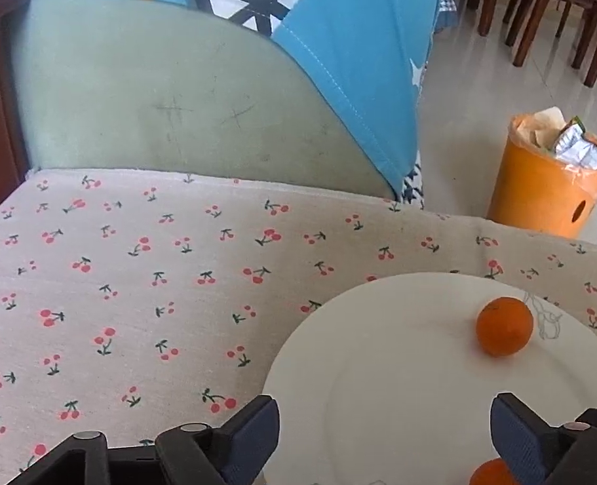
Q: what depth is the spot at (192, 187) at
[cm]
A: 36.1 cm
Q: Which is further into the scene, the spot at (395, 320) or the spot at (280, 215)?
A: the spot at (280, 215)
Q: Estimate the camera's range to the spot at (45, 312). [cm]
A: 26.6 cm
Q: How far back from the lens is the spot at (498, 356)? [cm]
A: 25.1 cm
